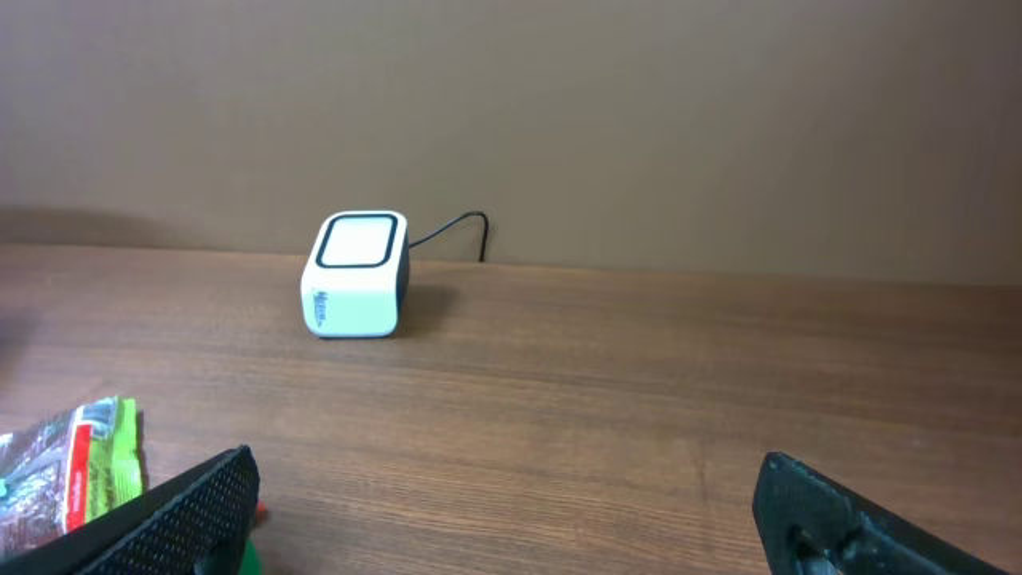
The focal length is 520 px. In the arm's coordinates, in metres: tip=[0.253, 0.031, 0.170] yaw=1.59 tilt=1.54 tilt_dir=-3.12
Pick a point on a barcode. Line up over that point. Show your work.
Barcode: pixel (98, 412)
Where the gripper would land: below the picture
Gap right in the picture: about -0.294 m
Gap up in the picture: about 0.214 m
Picture right, in the arm's axes = (cos(yaw), sin(yaw)) = (cos(1.59), sin(1.59)) = (-0.019, 1.000)
Picture up, in the arm's axes = (-sin(yaw), cos(yaw)) = (-1.000, -0.019)
Move = gap right * picture right + gap up * picture up = -0.294 * (-0.019, 1.000) + 0.214 * (-1.000, -0.019) = (-0.208, -0.298) m
Goal = tip + move = (0.253, 0.031) + (-0.208, -0.298) = (0.045, -0.267) m
Distance to move = sqrt((-0.208)^2 + (-0.298)^2) = 0.363 m
Lined up already (within 0.02 m)? 0.363 >= 0.02, so no
